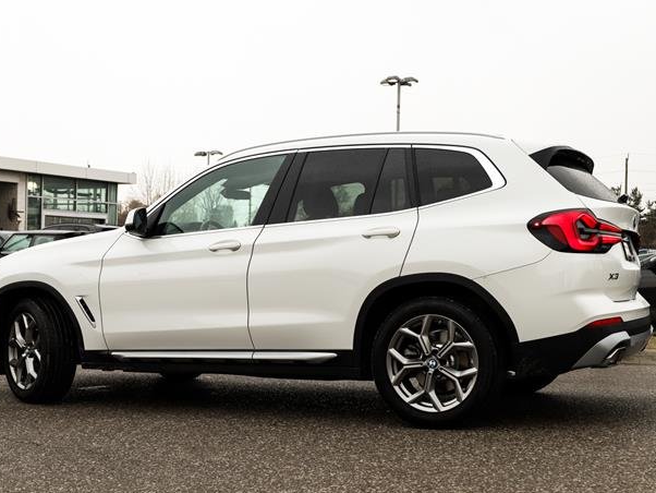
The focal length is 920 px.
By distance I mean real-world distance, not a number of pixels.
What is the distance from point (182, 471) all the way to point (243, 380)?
348cm

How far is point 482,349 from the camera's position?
5.18 meters

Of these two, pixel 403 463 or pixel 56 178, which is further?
pixel 56 178

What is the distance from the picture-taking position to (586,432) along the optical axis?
532 cm

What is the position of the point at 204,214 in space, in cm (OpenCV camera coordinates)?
(-84, -22, 625)

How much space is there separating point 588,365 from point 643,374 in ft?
11.6

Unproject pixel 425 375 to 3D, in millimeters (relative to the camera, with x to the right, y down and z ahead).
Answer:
(573, 759, 5362)

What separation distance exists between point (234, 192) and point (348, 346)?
1.39 metres

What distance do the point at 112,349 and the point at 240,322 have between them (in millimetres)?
1069

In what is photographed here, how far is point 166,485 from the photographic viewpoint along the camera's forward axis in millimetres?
4143

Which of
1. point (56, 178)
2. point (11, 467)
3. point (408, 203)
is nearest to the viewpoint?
point (11, 467)

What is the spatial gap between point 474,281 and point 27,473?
2589mm

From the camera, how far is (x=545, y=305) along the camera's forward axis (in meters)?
5.11

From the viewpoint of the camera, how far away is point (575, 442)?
16.5 ft

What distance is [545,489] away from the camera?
403 cm

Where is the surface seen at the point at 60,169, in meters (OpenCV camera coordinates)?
(-16.40, -4.71, 56.28)

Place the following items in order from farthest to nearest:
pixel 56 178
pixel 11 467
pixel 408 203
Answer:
pixel 56 178 → pixel 408 203 → pixel 11 467

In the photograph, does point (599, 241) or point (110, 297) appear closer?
point (599, 241)

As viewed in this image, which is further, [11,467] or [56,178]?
[56,178]

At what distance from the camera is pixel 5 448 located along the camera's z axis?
16.4 ft

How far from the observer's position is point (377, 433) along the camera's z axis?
210 inches

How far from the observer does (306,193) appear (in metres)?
5.93

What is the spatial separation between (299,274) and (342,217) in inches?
17.6
